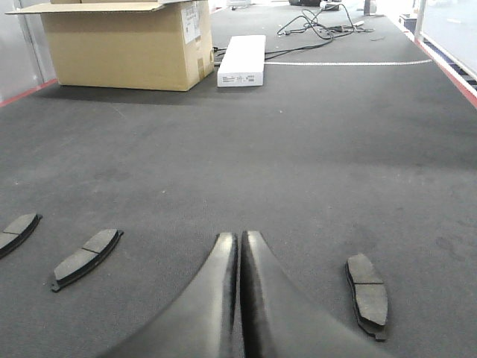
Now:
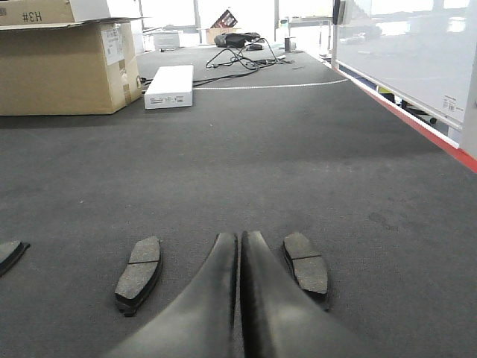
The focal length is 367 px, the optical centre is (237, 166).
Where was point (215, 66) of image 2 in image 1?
[287, 33]
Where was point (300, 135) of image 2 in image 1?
[373, 132]
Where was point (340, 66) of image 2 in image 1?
[424, 39]
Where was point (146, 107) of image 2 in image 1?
[218, 84]
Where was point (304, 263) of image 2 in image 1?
[366, 289]
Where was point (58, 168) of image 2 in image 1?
[142, 152]
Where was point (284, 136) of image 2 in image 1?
[355, 131]
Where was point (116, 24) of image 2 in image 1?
[195, 2]
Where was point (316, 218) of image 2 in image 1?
[381, 237]
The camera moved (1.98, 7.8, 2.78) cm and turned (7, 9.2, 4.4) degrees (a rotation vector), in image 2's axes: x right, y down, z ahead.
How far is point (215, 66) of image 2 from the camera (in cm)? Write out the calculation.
Same point in image 1: (287, 33)
Lens distortion: small
With the camera's turn undone = (287, 33) rotated by (-7, -9.2, -4.4) degrees = (219, 82)
Parallax in y = 82 - 66 = 16 px
Pixels from centre = 82 - 166 = -84 px
Depth = (focal length * move down - pixels from centre * move ahead) / parallax = (367 * 7.8 - (-84) * 2.78) / 16 = (2862.6 - (-233.52)) / 16 = 3096.12 / 16 = 193.5 cm
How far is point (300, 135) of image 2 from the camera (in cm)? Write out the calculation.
Same point in image 1: (373, 132)
Lens distortion: small
With the camera's turn undone = (373, 132) rotated by (-7, -9.2, -4.4) degrees = (308, 170)
Parallax in y = 170 - 135 = 35 px
Pixels from centre = 170 - 166 = 4 px
Depth = (focal length * move down - pixels from centre * move ahead) / parallax = (367 * 7.8 - 4 * 2.78) / 35 = (2862.6 - 11.12) / 35 = 2851.48 / 35 = 81.5 cm
